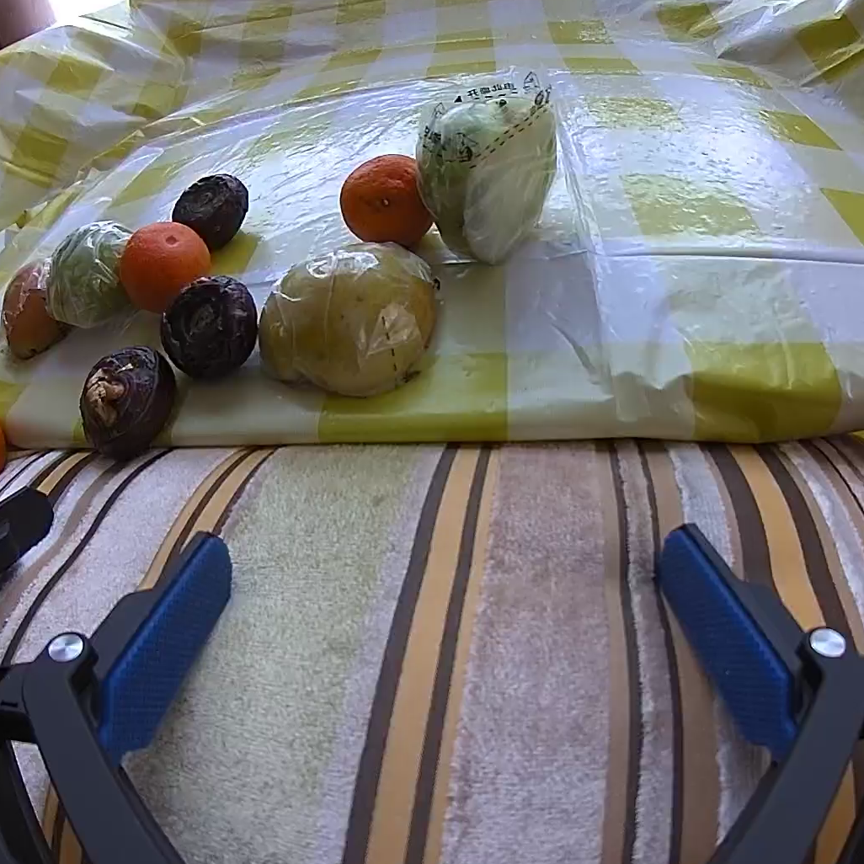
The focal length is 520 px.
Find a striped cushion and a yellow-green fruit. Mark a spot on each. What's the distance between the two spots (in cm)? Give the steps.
Striped cushion: at (446, 709), depth ~ 8.2 cm
Yellow-green fruit: at (348, 322), depth ~ 15.0 cm
Gap in the image plane ~ 8.4 cm
Depth gap = 15.0 - 8.2 = 6.8 cm
Straight-line distance = sqrt(gap in the image plane**2 + depth gap**2) = sqrt(8.4**2 + 6.8**2) = 10.8 cm
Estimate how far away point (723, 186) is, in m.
0.21
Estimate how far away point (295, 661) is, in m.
0.09
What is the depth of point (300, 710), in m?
0.08
